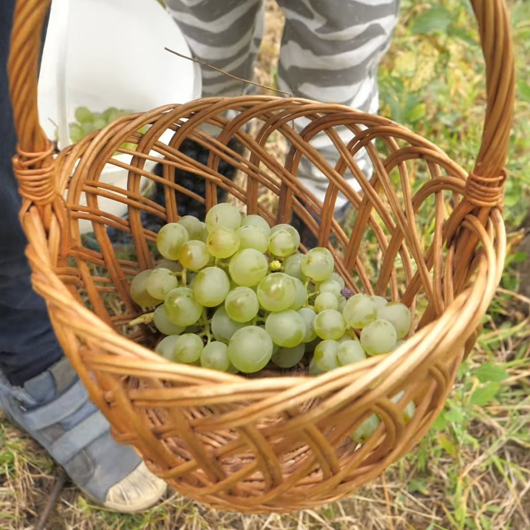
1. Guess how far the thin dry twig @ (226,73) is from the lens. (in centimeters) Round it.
~43 cm
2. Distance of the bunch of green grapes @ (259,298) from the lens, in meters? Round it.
~0.37 m
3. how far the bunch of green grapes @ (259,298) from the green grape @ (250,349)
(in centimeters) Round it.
~3 cm
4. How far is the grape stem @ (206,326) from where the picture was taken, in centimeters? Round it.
~39 cm
